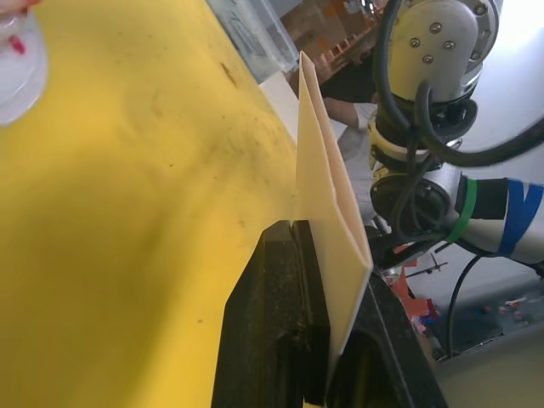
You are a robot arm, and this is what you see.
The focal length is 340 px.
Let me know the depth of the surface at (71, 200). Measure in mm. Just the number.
143
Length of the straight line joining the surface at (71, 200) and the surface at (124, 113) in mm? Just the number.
76
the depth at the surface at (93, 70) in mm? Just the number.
192
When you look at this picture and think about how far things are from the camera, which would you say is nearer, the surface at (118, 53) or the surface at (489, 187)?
surface at (118, 53)
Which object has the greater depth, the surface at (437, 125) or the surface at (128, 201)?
surface at (437, 125)
